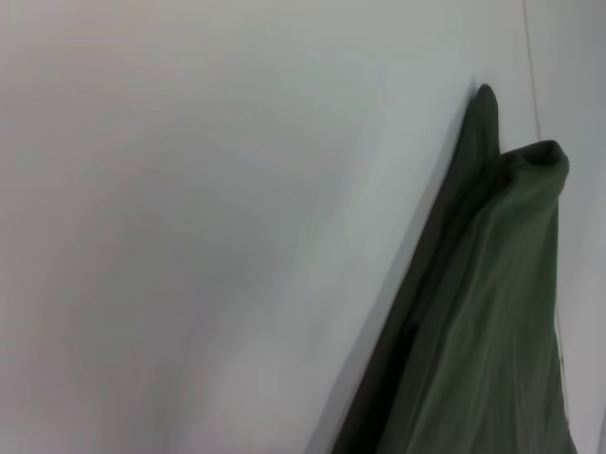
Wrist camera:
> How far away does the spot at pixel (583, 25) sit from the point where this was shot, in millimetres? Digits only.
561
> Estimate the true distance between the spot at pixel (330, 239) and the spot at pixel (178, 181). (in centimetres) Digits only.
6.9
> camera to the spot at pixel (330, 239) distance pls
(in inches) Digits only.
7.5
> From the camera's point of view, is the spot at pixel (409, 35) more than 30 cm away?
no
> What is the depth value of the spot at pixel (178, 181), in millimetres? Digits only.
134
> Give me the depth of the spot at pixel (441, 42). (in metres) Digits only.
0.261
